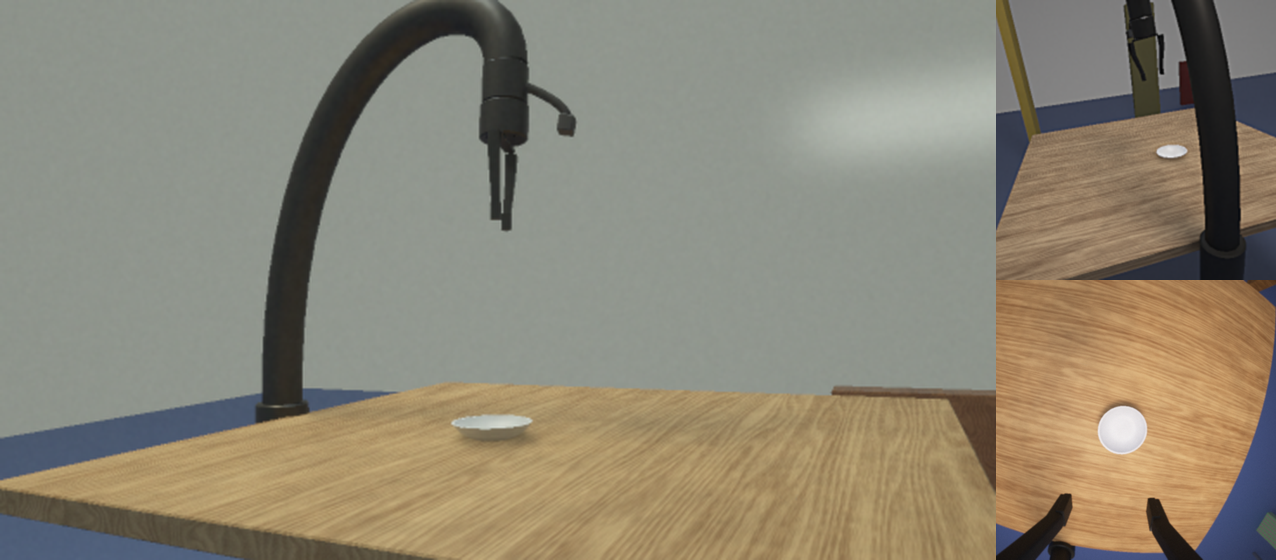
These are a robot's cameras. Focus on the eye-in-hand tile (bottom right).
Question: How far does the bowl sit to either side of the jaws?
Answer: right 1.2 cm

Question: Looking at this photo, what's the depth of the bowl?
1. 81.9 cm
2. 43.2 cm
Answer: 2

